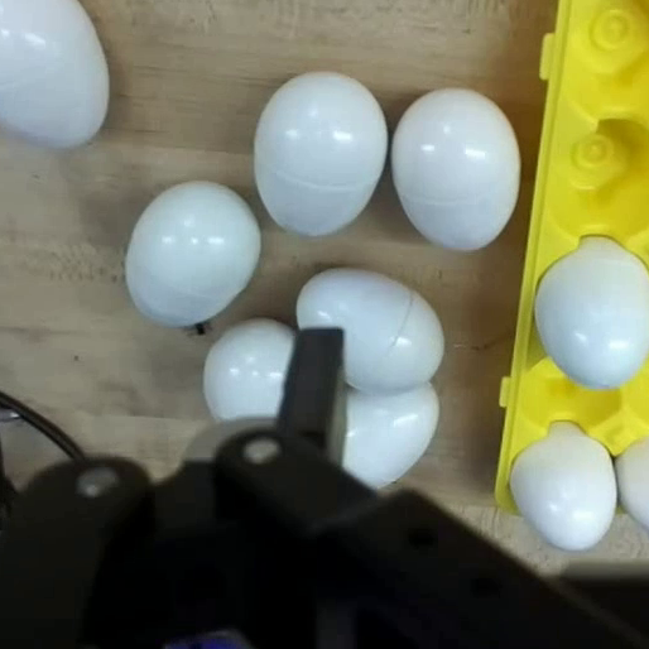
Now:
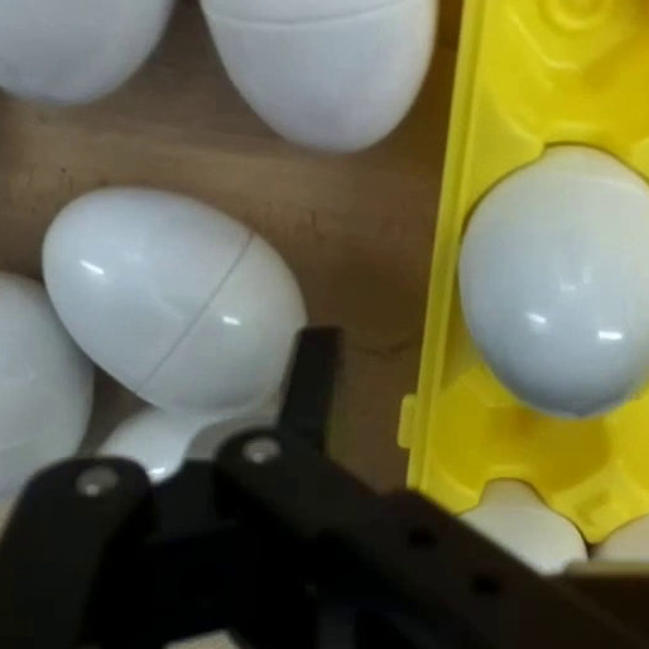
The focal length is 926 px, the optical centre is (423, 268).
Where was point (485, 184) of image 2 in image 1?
[548, 263]
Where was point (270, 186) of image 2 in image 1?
[414, 258]
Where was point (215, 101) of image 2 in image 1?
[384, 215]
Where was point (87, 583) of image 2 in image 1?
on the gripper
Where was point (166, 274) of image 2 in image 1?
[372, 321]
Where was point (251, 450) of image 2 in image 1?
on the gripper
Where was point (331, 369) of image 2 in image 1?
on the gripper
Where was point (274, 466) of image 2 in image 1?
on the gripper
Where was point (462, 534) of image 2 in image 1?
on the gripper
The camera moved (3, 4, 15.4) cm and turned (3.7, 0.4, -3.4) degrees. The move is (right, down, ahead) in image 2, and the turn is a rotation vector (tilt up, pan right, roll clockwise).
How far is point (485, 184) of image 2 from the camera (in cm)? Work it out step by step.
Same point in image 1: (548, 263)
Lens distortion: small
Without the rotation = (548, 263) rotated by (-3.7, -0.4, 3.4) degrees = (540, 330)
Parallax in y = 330 - 184 = 146 px
Pixels from centre = 330 - 268 = 62 px
Depth = (focal length * move down - pixels from centre * move ahead) / parallax = (926 * 4 - 62 * 15.4) / 146 = (3704 - 954.8) / 146 = 2749.2 / 146 = 18.8 cm
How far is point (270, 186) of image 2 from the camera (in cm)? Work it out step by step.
Same point in image 1: (414, 258)
Lens distortion: small
Without the rotation = (414, 258) rotated by (-3.7, -0.4, 3.4) degrees = (406, 317)
Parallax in x = 406 - 270 = 136 px
Pixels from centre = 406 - 423 = -17 px
Depth = (focal length * move right - pixels from centre * move ahead) / parallax = (926 * 3 - (-17) * 15.4) / 136 = (2778 - (-261.8)) / 136 = 3039.8 / 136 = 22.4 cm
